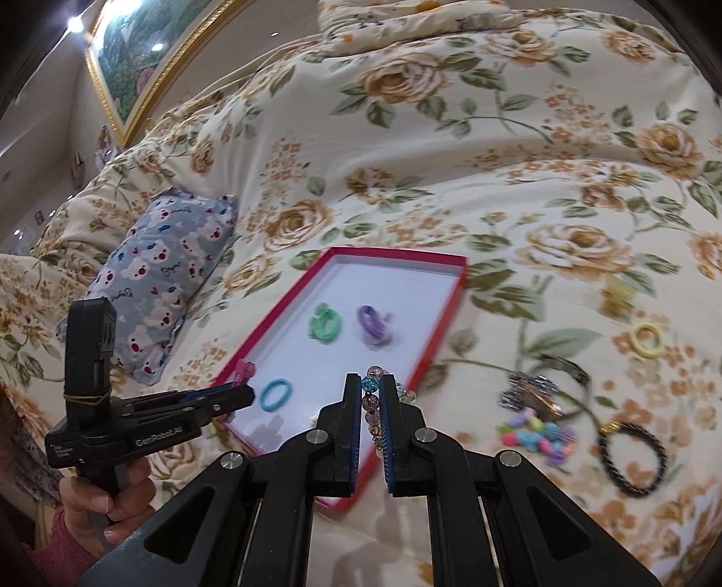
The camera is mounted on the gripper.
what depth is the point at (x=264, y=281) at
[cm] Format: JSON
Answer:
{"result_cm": 52.9}
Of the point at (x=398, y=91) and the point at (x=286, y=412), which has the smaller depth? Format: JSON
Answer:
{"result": "point at (x=286, y=412)"}
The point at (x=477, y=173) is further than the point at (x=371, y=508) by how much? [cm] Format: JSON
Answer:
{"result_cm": 28.3}
